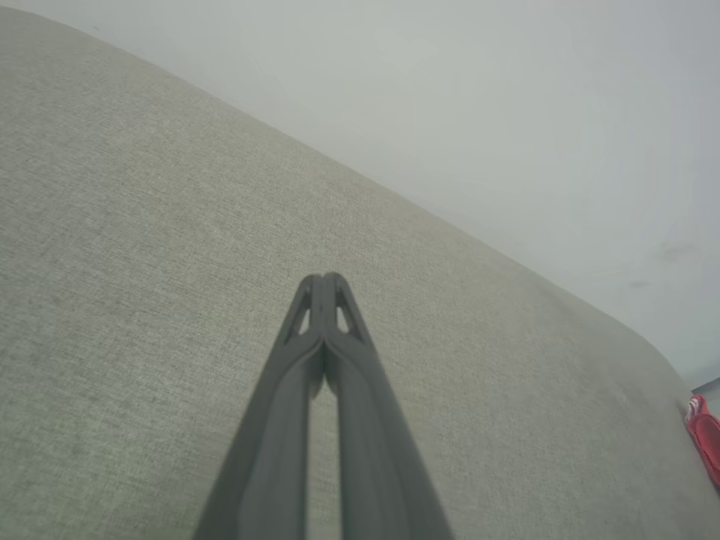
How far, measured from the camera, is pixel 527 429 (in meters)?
0.291

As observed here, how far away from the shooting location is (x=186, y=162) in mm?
288

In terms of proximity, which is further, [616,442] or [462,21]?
[462,21]

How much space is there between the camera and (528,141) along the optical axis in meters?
0.625

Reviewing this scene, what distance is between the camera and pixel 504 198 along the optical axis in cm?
69.6

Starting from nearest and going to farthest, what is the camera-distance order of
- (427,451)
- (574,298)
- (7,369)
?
(7,369) < (427,451) < (574,298)

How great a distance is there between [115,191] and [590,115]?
676 mm

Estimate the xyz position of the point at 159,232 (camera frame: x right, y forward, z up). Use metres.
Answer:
(-0.128, 0.227, 0.024)

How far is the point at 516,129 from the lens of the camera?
0.613 metres

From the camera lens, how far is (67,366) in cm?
15.6

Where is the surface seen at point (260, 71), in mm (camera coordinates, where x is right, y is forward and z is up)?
(-156, 557, 312)

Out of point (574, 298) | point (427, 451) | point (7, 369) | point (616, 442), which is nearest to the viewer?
point (7, 369)

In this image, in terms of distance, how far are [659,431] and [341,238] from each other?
1.344 feet

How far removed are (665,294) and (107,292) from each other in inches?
41.66

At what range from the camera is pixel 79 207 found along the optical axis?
208 mm

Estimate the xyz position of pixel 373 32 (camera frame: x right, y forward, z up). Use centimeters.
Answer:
(2.0, 52.2, 34.7)

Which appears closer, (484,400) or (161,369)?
(161,369)

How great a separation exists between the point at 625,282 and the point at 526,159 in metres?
0.408

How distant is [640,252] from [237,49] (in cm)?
85.4

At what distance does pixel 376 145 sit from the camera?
0.633m

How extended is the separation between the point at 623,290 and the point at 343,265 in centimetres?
81.0

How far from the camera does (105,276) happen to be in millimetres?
190
